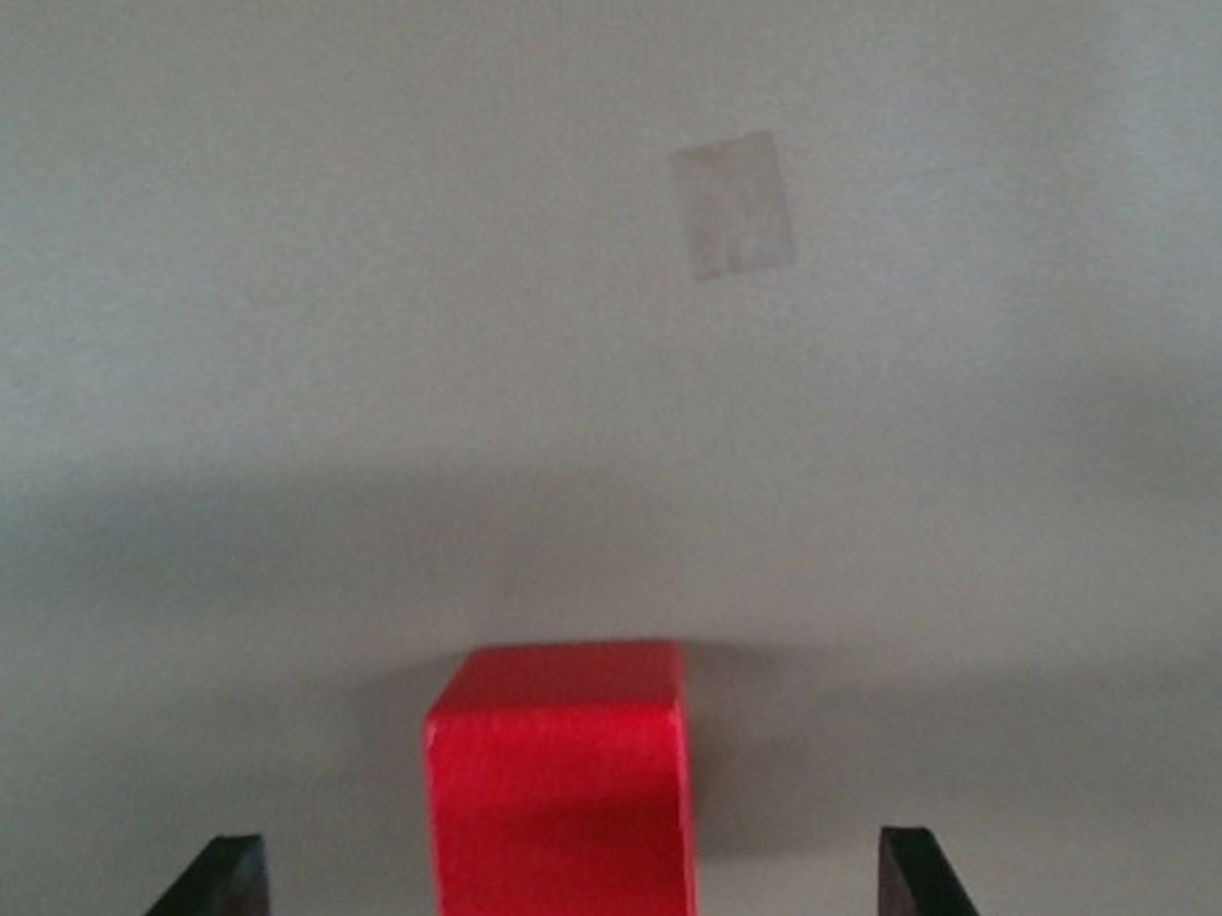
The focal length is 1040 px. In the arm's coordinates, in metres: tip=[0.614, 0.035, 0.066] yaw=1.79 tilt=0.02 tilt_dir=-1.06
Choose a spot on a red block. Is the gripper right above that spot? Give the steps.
Red block: at (557, 757)
Where the gripper would land: (592, 781)
Offset right in the image ≈ -0.006 m
Offset up in the image ≈ 0.004 m
Image right, in the arm's axes = (cos(yaw), sin(yaw)) = (cos(1.79), sin(1.79)) = (-0.217, 0.976)
Image up, in the arm's axes = (-sin(yaw), cos(yaw)) = (-0.976, -0.217)
Move = offset right × image right + offset up × image up = -0.006 × (-0.217, 0.976) + 0.004 × (-0.976, -0.217) = (-0.003, -0.007) m
Target = tip + move = (0.614, 0.035) + (-0.003, -0.007) = (0.611, 0.028) m
Distance to move = √((-0.003)² + (-0.007)²) = 0.008 m
Lined up (within 0.02 m)? 0.008 < 0.02, so yes
